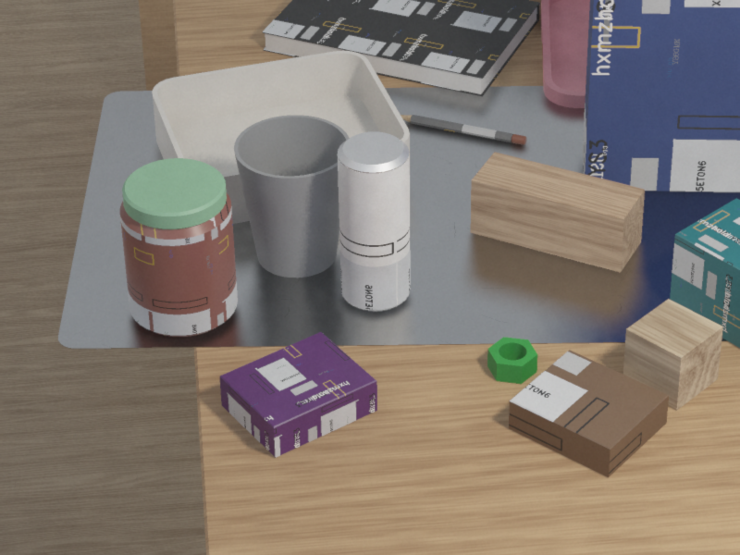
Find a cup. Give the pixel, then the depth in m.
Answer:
(291,203), 1.640 m

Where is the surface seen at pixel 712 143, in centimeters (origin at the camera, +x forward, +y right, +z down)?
(175.2, 27.7, -10.8)

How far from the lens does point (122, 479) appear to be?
2826 mm

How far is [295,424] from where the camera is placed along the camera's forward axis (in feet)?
4.974

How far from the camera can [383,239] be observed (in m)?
1.612

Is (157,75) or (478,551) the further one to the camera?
(157,75)

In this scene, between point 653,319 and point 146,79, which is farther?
point 146,79

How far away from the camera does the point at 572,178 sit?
170.7 cm

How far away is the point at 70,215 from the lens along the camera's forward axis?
130.65 inches

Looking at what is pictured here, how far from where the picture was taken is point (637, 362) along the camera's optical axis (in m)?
1.562

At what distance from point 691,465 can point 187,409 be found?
150.8cm

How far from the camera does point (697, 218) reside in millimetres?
1750

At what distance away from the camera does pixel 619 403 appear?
4.992 ft

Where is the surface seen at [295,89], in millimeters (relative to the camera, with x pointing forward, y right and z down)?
(1889, -65, -164)

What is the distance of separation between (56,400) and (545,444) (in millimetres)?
1538

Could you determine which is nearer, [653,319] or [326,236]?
[653,319]

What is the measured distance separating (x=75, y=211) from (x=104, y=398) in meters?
0.462

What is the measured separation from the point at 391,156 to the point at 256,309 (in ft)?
0.559

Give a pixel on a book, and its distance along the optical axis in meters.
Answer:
(411, 36), 1.956 meters
